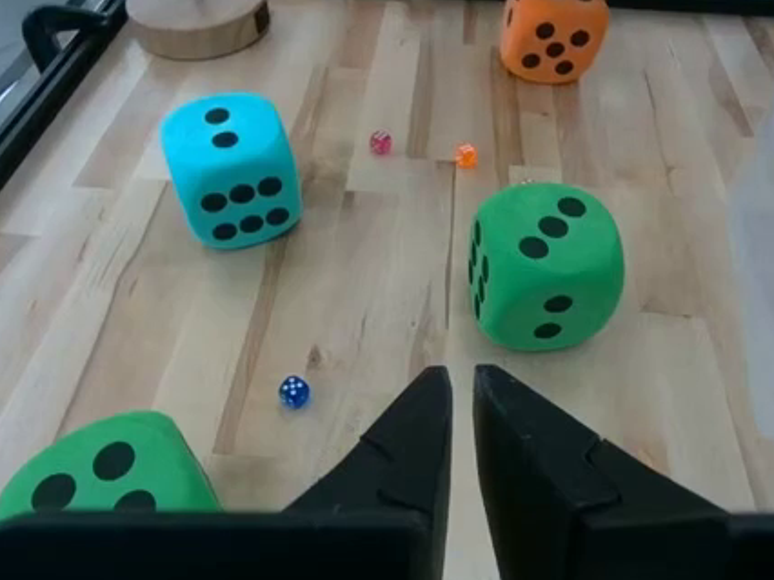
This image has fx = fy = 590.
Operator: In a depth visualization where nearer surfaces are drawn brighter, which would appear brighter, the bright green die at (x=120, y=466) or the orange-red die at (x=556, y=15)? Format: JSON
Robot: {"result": "the bright green die"}
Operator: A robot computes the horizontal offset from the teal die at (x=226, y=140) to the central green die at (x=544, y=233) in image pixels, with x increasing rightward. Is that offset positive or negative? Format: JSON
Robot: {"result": "positive"}
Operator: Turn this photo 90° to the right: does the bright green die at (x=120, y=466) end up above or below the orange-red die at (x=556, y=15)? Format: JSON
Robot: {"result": "above"}
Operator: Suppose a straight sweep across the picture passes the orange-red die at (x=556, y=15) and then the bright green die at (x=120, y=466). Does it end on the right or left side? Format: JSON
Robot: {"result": "left"}
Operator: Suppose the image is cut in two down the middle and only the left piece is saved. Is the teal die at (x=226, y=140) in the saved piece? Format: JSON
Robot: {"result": "yes"}
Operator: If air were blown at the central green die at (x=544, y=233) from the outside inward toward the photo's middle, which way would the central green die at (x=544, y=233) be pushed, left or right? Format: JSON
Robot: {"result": "left"}
